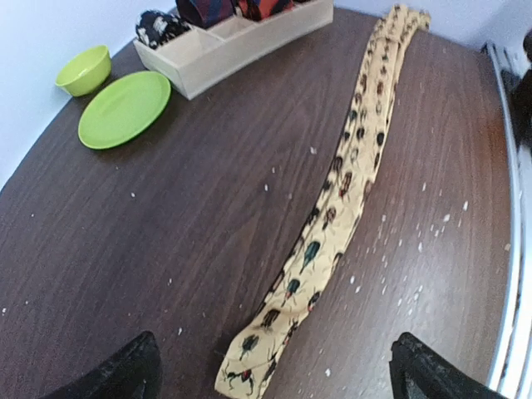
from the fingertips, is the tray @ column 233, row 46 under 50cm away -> Yes.
